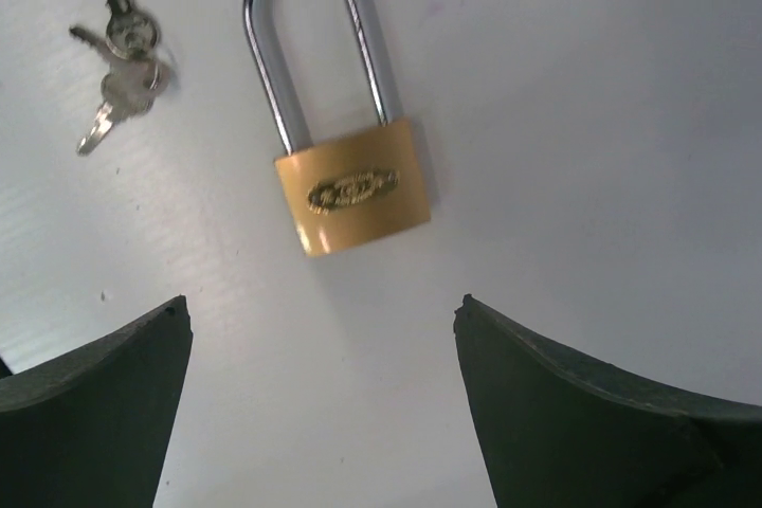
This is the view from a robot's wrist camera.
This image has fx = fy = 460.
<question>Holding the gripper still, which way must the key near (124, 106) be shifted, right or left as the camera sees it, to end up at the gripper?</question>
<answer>Right.</answer>
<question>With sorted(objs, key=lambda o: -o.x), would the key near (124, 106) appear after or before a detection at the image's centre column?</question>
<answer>After.</answer>
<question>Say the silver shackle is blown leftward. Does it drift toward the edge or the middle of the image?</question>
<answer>The edge.</answer>
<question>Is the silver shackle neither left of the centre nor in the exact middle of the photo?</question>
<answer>No.</answer>
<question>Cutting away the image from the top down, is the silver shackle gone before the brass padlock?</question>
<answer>Yes.</answer>
